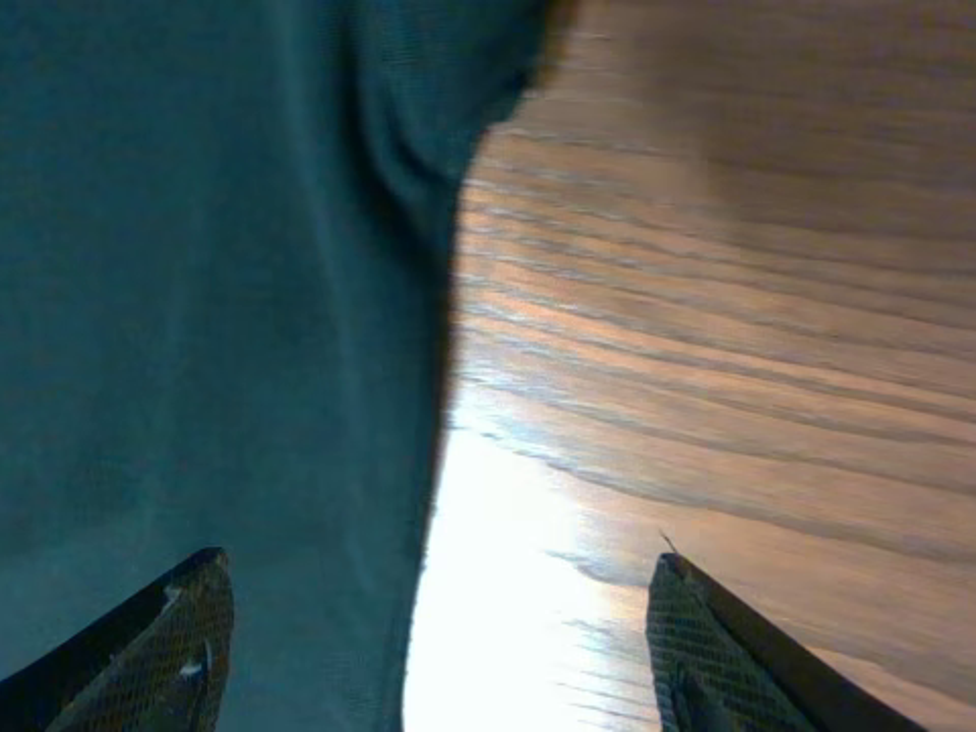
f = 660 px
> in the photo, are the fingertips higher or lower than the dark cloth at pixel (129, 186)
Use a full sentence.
In the photo, the fingertips appear lower than the dark cloth at pixel (129, 186).
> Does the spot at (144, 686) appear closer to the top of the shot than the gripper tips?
No.
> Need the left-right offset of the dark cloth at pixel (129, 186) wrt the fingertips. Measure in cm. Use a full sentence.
To be in line with the dark cloth at pixel (129, 186), the fingertips should slide 8.8 cm left.
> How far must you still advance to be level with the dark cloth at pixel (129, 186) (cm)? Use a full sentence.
Ignoring sideways offset, the dark cloth at pixel (129, 186) is ahead of the fingertips along the tool axis by 11.5 cm.
